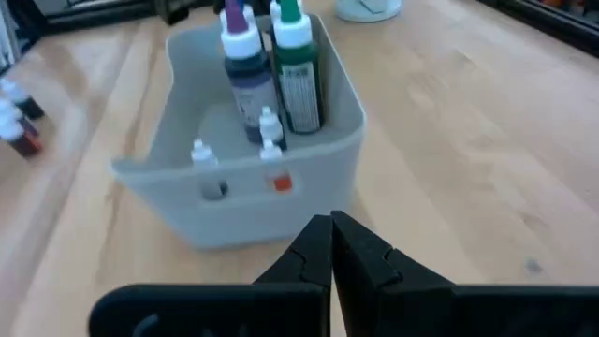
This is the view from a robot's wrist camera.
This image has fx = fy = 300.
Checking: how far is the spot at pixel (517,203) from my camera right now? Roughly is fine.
8 inches.
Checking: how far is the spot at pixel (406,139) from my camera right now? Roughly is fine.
10 inches.
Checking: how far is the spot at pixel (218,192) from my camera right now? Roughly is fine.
6 inches.
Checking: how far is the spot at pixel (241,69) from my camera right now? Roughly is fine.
8 inches.
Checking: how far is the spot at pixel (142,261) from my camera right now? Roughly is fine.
8 inches.
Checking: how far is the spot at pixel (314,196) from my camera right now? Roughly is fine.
7 inches.
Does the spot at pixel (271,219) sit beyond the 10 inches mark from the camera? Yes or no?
No.
